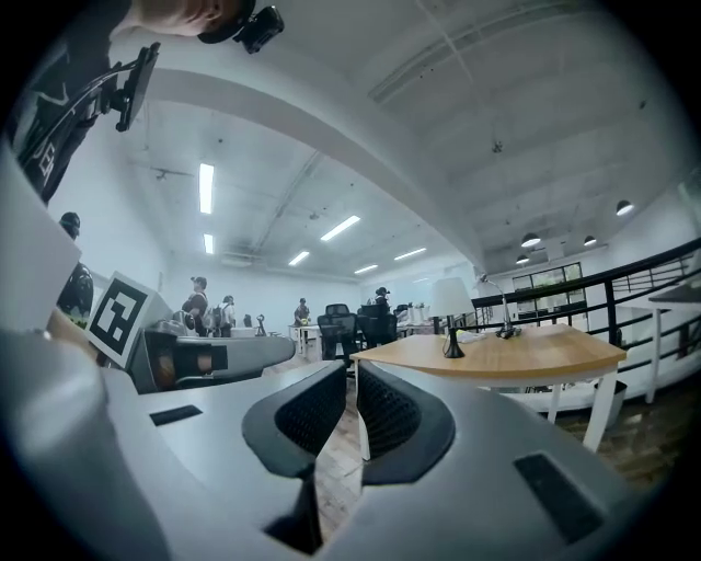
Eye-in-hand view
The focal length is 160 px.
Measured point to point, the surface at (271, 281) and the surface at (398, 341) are 18.2 ft apart.
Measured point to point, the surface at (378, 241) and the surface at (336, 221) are 6.9 ft apart.
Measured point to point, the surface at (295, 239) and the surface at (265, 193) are 7.6 ft apart.
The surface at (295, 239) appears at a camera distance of 16.9 ft.
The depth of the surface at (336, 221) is 14.8 ft.
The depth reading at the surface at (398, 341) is 4.0 ft.
